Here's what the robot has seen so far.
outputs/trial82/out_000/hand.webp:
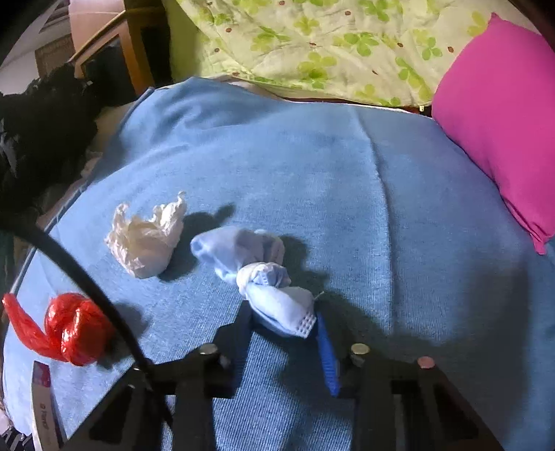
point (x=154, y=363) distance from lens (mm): 109
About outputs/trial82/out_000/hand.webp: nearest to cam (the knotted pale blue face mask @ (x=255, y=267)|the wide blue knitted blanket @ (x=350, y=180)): knotted pale blue face mask
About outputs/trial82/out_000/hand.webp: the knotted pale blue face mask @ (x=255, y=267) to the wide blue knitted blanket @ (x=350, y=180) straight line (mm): 131
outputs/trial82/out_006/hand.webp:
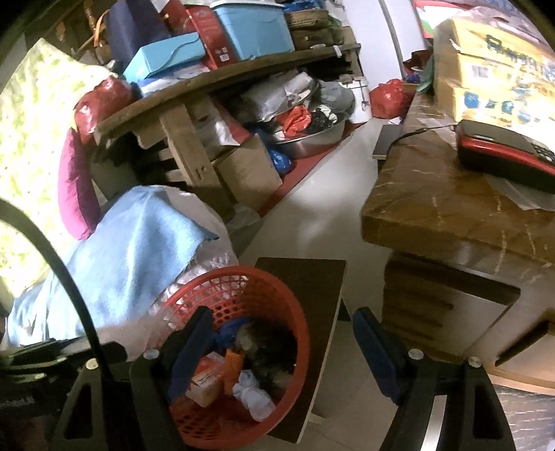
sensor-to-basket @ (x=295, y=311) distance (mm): 218
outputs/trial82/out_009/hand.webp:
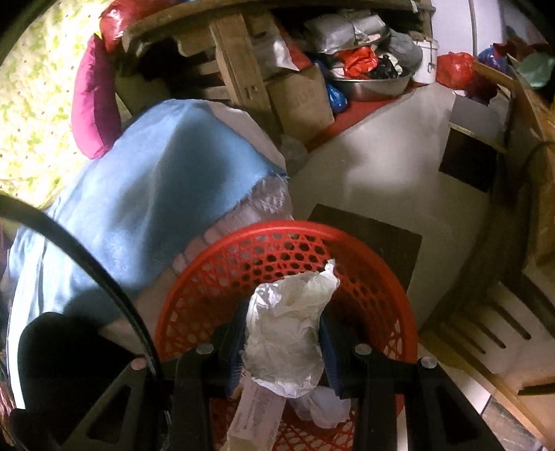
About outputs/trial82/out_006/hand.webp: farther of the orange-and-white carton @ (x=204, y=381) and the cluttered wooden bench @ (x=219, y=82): cluttered wooden bench
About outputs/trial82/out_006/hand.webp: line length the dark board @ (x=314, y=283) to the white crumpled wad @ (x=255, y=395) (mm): 235
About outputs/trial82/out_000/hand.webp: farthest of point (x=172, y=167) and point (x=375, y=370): point (x=172, y=167)
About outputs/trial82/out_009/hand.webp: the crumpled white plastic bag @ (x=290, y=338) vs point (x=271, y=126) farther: point (x=271, y=126)
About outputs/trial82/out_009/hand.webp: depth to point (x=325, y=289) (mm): 110
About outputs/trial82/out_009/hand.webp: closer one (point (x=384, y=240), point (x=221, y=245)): point (x=221, y=245)
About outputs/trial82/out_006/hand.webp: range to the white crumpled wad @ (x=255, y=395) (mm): 194
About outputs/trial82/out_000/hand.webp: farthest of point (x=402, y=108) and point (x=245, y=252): point (x=402, y=108)
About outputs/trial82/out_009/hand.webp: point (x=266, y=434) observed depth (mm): 111
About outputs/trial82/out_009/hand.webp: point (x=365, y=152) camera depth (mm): 783
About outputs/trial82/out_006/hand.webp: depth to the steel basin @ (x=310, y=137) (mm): 1187
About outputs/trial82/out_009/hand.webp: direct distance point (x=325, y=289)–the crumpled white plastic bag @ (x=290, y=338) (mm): 31
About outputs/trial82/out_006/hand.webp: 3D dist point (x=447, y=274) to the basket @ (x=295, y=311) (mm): 168
